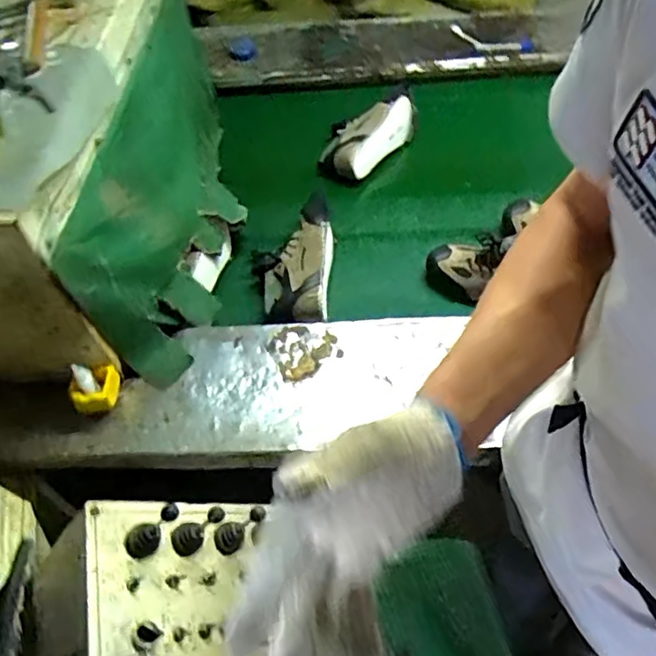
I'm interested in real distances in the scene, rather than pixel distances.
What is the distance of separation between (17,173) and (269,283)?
0.408 metres

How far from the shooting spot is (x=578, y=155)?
1.146ft

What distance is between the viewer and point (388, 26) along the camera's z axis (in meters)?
1.446

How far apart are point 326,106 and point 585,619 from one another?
4.028 feet

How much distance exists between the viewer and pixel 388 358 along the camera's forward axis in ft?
2.990

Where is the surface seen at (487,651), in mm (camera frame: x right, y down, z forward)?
(111, 226, 408)

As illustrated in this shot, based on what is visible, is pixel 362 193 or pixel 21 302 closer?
pixel 21 302

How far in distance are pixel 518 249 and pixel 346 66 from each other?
3.586 feet

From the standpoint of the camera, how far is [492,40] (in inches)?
55.25

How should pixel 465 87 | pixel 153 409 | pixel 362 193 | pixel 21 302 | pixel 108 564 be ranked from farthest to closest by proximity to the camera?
pixel 465 87, pixel 362 193, pixel 153 409, pixel 21 302, pixel 108 564

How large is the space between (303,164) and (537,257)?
111.0cm

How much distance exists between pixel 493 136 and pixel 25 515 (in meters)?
1.212

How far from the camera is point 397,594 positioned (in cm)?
40.7

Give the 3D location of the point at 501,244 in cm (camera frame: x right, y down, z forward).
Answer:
(29.3, -14.1, 98.4)

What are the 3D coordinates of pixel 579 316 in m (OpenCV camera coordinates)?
(0.181, -0.009, 0.420)

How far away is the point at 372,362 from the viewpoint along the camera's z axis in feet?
2.982

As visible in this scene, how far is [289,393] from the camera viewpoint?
2.955 ft

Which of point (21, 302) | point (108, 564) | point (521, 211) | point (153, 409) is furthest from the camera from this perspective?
point (521, 211)

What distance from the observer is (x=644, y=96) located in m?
0.254

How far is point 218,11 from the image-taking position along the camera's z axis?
1.935 meters

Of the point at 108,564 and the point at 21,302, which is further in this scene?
the point at 21,302

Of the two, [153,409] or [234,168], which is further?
[234,168]

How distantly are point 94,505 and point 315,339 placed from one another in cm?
40.9
